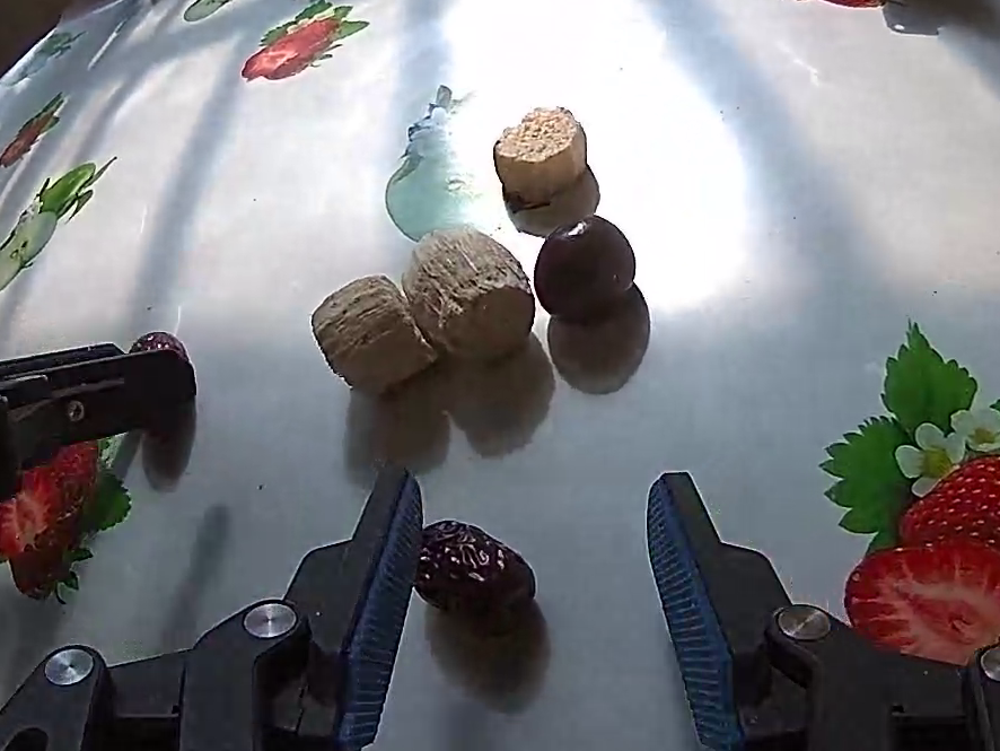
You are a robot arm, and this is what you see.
The dark round plum lies at roughly 0.16 m from the camera.
